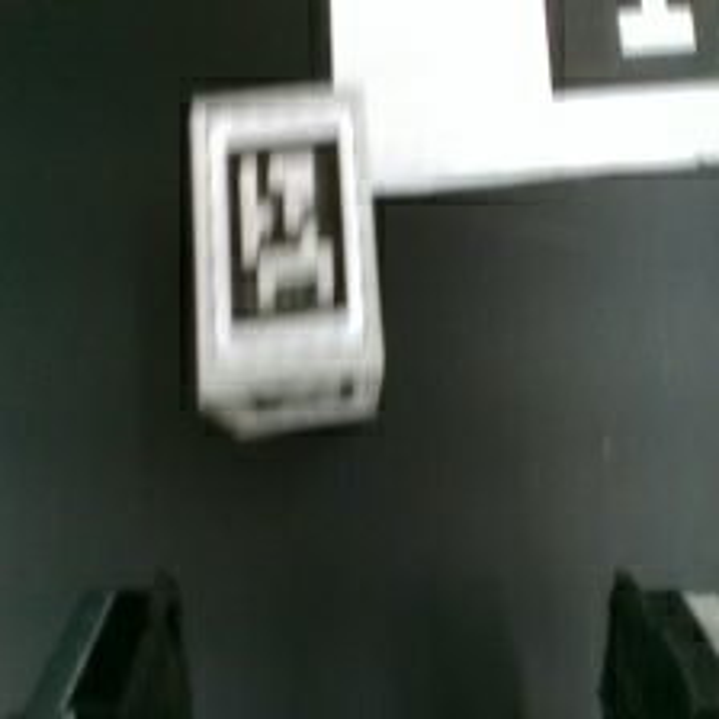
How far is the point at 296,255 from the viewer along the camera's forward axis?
0.086 m

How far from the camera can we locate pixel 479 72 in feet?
0.398

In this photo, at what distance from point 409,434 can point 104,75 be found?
0.086 meters

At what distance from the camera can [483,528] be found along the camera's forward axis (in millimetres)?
110

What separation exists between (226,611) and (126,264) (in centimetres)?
4.9

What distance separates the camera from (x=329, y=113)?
3.49 inches

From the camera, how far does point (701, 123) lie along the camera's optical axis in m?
0.121

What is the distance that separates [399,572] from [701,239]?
0.270ft

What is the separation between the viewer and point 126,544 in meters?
0.109

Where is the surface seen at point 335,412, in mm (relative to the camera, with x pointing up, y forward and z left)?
(-7, 104, 6)

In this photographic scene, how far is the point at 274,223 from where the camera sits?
0.087 meters

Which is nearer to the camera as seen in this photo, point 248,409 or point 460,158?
point 248,409

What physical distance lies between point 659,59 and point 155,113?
0.394 ft

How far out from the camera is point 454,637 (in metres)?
0.107

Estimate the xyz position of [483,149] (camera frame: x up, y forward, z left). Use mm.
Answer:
(27, 119, -28)

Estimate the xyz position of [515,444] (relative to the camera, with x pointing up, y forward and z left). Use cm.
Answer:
(-1.1, 11.2, -3.3)

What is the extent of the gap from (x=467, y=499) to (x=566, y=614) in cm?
2.5

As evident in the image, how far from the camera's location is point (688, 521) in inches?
4.37

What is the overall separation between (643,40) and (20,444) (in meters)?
0.152
